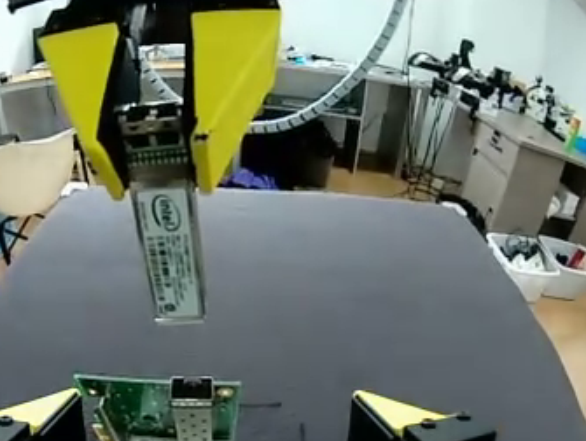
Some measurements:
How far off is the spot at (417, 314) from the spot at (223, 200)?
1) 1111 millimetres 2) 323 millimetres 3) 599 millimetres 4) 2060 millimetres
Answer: 2)
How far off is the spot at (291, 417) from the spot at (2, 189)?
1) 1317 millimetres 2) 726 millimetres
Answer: 1)
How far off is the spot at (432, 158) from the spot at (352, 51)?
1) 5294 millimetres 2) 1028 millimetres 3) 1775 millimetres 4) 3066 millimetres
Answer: 2)
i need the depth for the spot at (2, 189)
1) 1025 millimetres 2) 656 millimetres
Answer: 1)
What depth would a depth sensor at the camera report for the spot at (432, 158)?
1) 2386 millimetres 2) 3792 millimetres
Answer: 1)
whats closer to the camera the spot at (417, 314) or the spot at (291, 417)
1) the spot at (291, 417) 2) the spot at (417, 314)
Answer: 1)
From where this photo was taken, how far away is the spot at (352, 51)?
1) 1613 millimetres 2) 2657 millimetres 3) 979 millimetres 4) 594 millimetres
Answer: 2)
